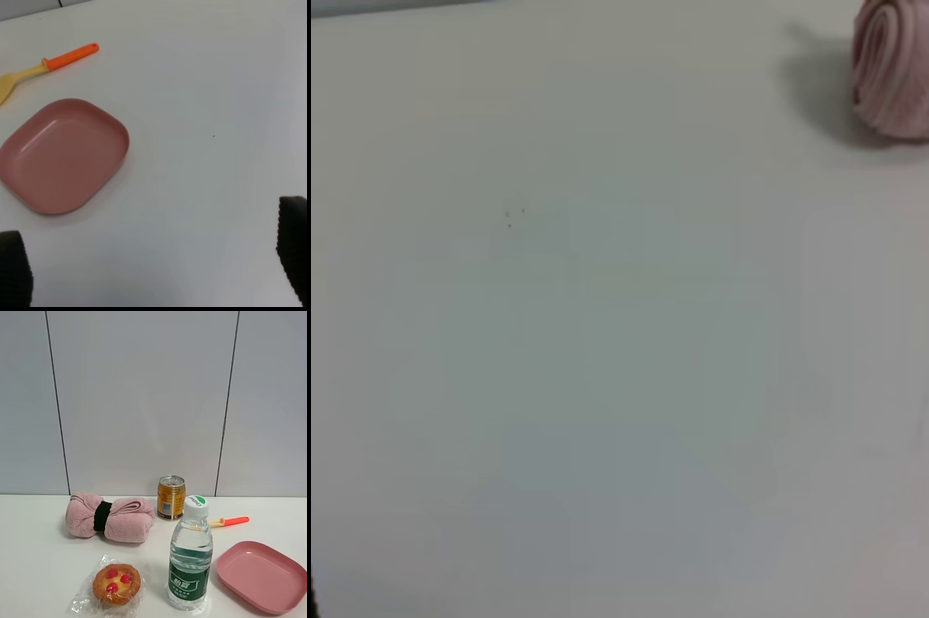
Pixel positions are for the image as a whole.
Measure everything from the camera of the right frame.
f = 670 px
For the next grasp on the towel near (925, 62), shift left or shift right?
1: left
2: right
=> 2
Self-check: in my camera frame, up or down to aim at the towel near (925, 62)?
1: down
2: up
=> 2
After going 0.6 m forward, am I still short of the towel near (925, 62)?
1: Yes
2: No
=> 2
